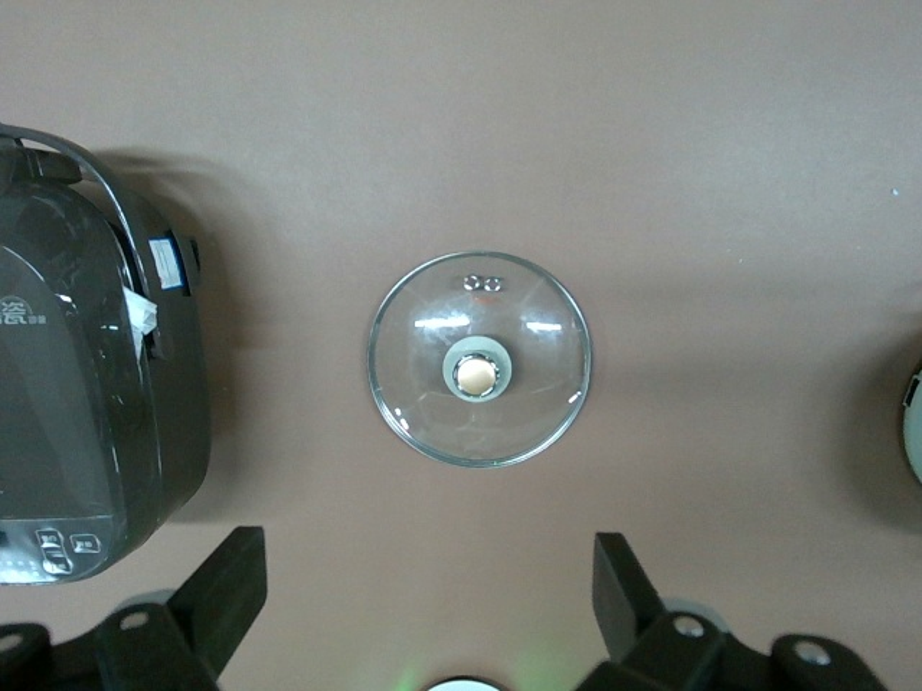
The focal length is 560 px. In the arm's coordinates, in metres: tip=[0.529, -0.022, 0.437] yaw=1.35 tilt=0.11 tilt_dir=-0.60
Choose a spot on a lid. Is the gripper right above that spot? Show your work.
Lid: at (481, 351)
Spot straight below the gripper: (472, 332)
Offset right in the image ≈ 0.011 m
Offset up in the image ≈ -0.014 m
Image right, in the arm's axes = (cos(yaw), sin(yaw)) = (cos(1.35), sin(1.35)) = (0.219, 0.976)
Image up, in the arm's axes = (-sin(yaw), cos(yaw)) = (-0.976, 0.219)
Move = offset right × image right + offset up × image up = 0.011 × (0.219, 0.976) + (-0.014) × (-0.976, 0.219) = (0.016, 0.008) m
New position = tip + move = (0.529, -0.022) + (0.016, 0.008) = (0.545, -0.014) m
Length of the move = √(0.016² + 0.008²) = 0.018 m
Lined up (within 0.02 m)? 0.018 < 0.02, so yes
